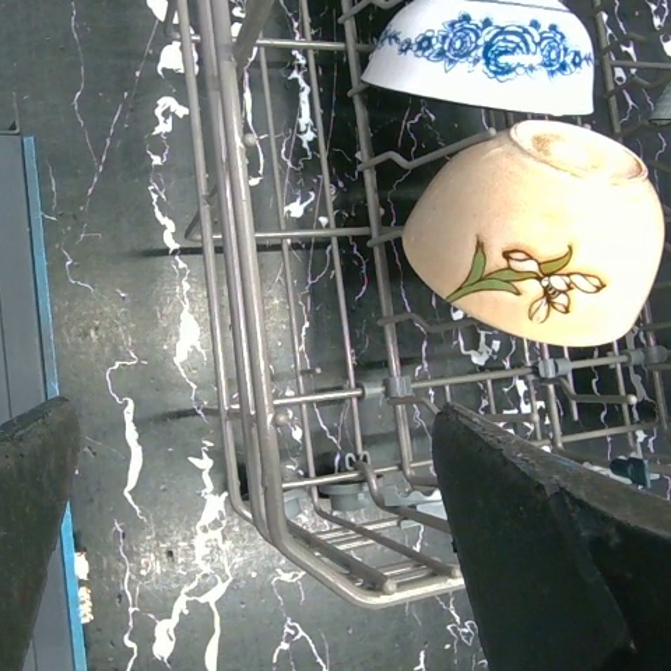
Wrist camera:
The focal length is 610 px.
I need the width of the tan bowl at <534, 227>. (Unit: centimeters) Close to 10.1 cm.
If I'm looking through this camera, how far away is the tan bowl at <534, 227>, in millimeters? Roughly 241 mm from the viewpoint.
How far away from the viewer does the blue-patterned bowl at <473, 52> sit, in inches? 10.4 in from the camera.
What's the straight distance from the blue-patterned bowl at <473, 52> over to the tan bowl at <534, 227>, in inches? Best guess: 3.4 in.
